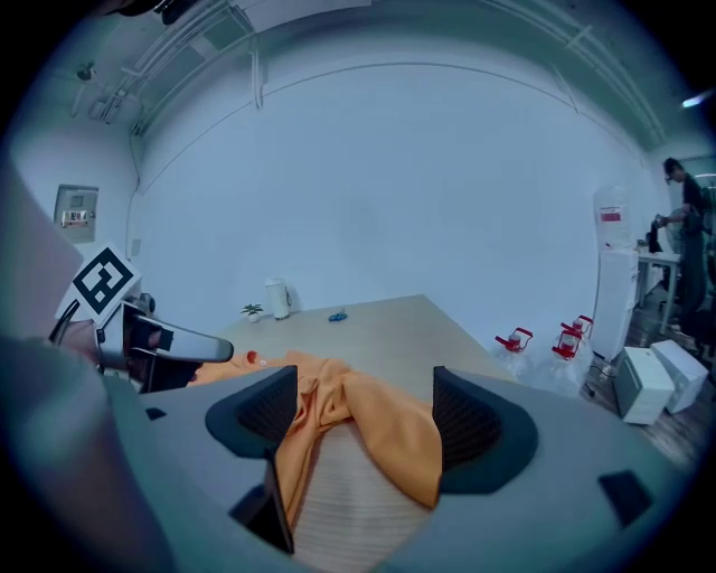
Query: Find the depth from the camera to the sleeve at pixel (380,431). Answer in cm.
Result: Around 15.9 centimeters
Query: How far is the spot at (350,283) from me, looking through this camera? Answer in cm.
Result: Around 79.2 centimeters
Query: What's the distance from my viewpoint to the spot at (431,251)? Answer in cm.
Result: Around 73.2 centimeters
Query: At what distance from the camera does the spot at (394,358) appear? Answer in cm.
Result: Around 33.6 centimeters
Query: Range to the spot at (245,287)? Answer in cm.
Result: Around 85.0 centimeters
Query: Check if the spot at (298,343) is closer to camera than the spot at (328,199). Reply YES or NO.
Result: YES
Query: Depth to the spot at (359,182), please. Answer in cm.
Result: Around 70.7 centimeters
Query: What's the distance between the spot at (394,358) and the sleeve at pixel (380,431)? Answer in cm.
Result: Around 18.4 centimeters
